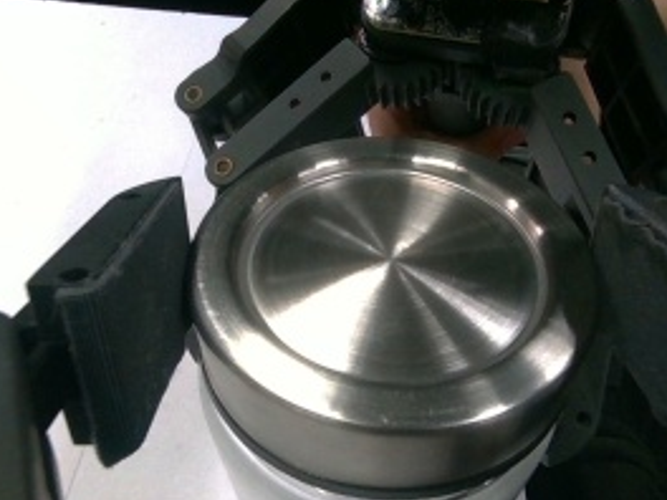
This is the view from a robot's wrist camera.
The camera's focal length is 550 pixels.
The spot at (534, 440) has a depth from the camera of 0.09 metres.
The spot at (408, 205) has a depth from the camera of 0.10 metres.
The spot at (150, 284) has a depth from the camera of 0.09 metres.
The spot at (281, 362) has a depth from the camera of 0.09 metres.
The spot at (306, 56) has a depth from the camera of 0.14 metres.
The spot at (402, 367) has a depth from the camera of 0.08 metres.
